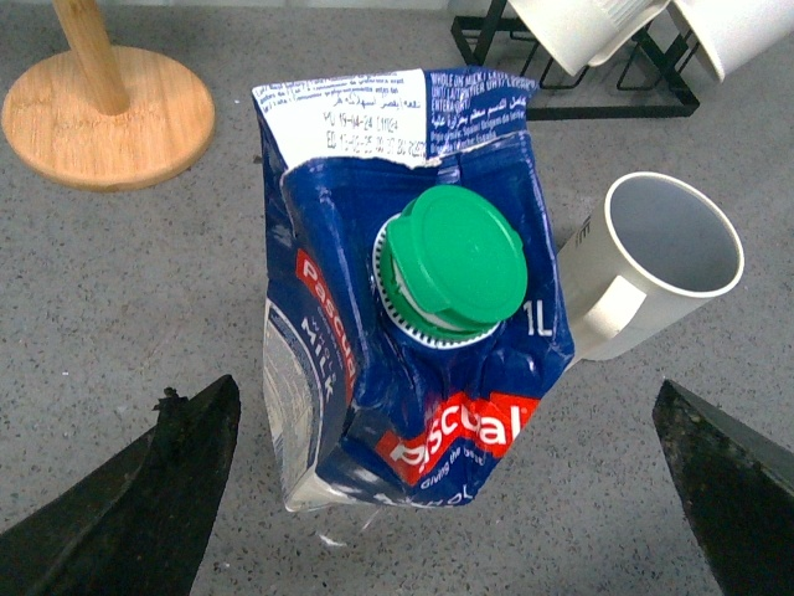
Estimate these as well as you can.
Q1. From the camera's angle, does the wooden mug tree at (106, 117) head right if it's pushed away from the smooth white mug at (735, 30)?
A1. no

Q2. Which direction, right or left, must x grow across the image so that the smooth white mug at (735, 30) gets a smaller x than the wooden mug tree at (106, 117)?
A2. left

Q3. I want a half-size crop that includes the small smooth white cup at (658, 251). Which half do I discard, left or right?
A3. left

Q4. Starting from the middle of the photo, should the arm slide right or left to avoid the small smooth white cup at (658, 251)?
A4. left

